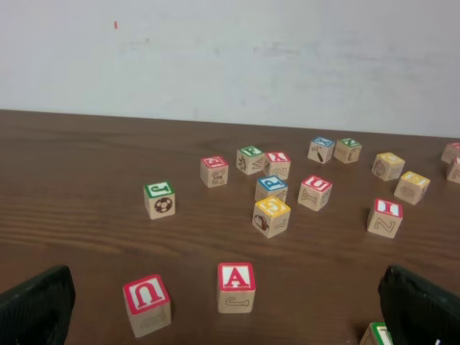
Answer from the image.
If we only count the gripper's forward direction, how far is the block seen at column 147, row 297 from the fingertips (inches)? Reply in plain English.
Projected onto the approach axis, the distance from the fingertips to the block seen at column 147, row 297 comes to 4.1 in.

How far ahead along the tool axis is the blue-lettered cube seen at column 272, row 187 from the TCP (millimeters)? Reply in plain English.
In the pointing direction, the distance still to close between the jaws and the blue-lettered cube seen at column 272, row 187 is 261 mm.

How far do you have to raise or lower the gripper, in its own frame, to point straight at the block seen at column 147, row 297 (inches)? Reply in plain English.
For the arm to point straight at the block seen at column 147, row 297, its up/down shift in the tool frame is 4.7 in down.

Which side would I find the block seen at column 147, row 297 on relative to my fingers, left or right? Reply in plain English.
With respect to the fingers, the block seen at column 147, row 297 is located on the left.

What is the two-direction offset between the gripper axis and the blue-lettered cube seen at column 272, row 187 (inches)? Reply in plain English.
The alignment correction needed for the blue-lettered cube seen at column 272, row 187 in the end effector's frame is 2.3 in right and 4.3 in down.

